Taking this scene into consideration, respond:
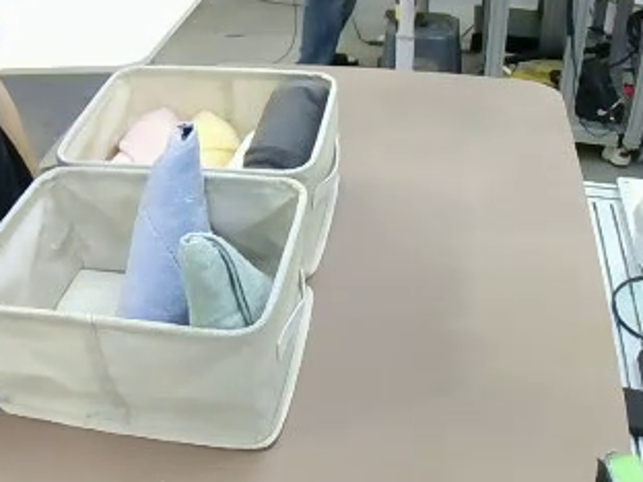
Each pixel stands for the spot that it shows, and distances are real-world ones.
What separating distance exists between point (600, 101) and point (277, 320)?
96.82 inches

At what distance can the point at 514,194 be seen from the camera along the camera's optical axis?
0.926 meters

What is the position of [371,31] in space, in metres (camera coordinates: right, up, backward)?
(0.259, 1.072, -3.729)

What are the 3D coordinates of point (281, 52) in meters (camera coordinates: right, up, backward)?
(-0.190, 0.901, -3.495)

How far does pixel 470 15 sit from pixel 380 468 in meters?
3.488

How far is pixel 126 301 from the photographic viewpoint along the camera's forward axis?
668 millimetres

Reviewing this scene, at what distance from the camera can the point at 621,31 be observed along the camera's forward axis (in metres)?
2.763

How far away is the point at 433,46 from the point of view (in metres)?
2.768

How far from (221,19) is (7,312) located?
3.555 metres

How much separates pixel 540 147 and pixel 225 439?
0.635m

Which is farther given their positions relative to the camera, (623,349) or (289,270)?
(623,349)

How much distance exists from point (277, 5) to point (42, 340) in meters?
3.726

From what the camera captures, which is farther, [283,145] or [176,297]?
[283,145]

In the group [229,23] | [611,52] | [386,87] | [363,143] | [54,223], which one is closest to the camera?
[54,223]

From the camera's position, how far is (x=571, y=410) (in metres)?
0.656

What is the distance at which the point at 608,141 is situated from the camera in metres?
2.679

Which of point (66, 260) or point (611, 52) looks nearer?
point (66, 260)

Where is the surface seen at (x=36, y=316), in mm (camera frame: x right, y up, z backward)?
(-227, -58, -563)

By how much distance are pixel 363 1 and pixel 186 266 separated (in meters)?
3.847

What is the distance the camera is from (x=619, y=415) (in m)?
0.650

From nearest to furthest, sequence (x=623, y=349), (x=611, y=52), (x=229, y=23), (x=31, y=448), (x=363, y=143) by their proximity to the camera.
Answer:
1. (x=31, y=448)
2. (x=623, y=349)
3. (x=363, y=143)
4. (x=611, y=52)
5. (x=229, y=23)

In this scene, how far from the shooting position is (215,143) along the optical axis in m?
0.903

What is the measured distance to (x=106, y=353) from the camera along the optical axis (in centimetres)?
57.4
